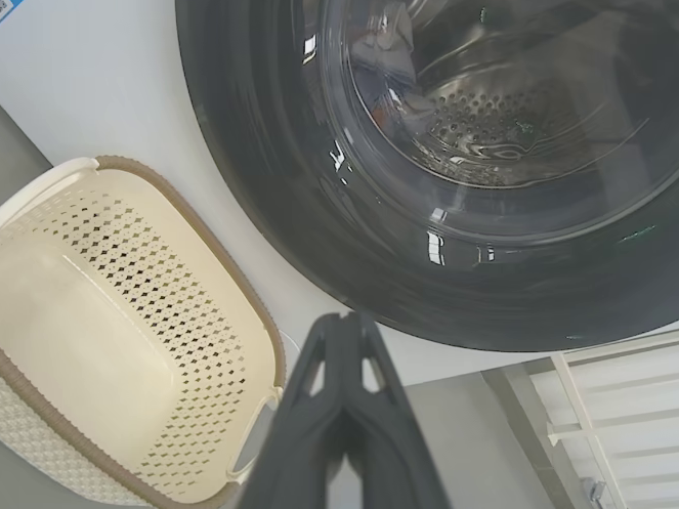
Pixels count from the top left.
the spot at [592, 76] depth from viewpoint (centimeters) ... 35.0
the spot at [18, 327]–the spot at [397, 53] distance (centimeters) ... 39.9
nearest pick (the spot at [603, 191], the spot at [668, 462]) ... spot at [603, 191]
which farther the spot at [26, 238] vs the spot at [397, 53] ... spot at [26, 238]
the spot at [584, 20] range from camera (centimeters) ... 33.2
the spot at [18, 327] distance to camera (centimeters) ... 44.9
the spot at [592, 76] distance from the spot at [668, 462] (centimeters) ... 169.1
